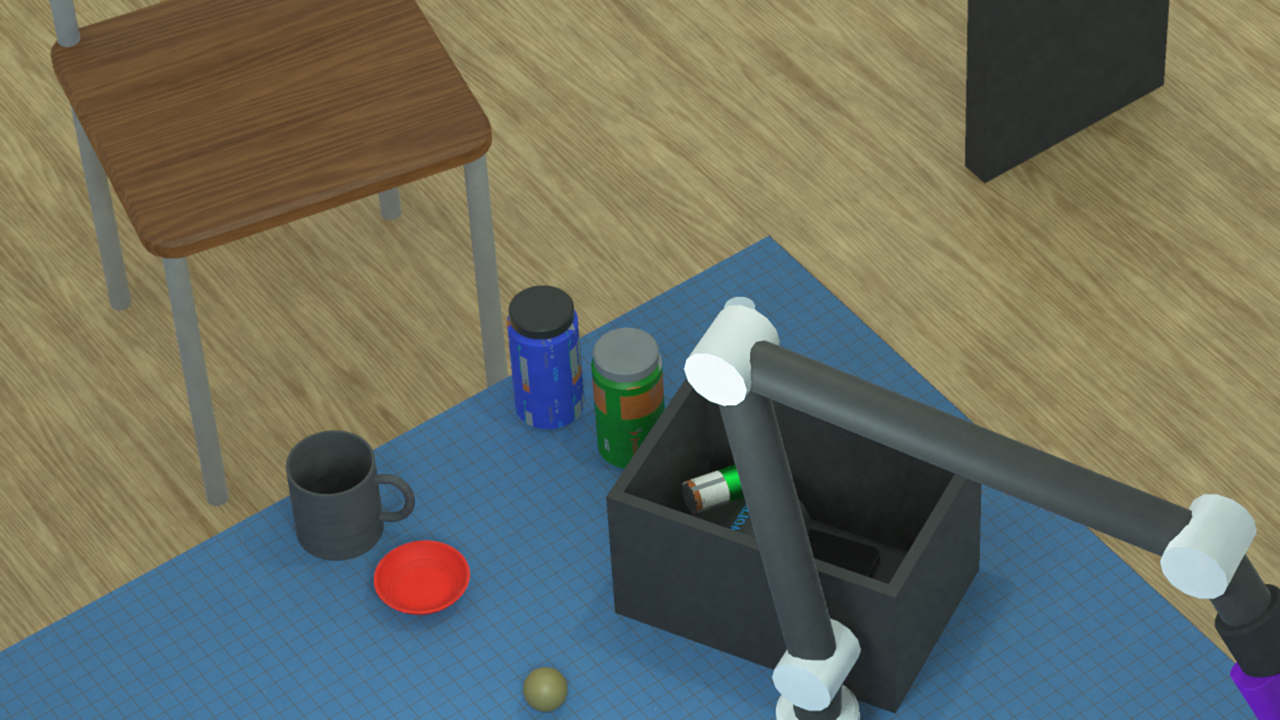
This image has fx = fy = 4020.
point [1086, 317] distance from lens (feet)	16.9
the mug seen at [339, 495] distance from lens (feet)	12.9
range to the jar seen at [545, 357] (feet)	13.2
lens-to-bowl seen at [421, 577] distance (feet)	13.0
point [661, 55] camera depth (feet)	18.2
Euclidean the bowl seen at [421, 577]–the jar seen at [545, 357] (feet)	0.8
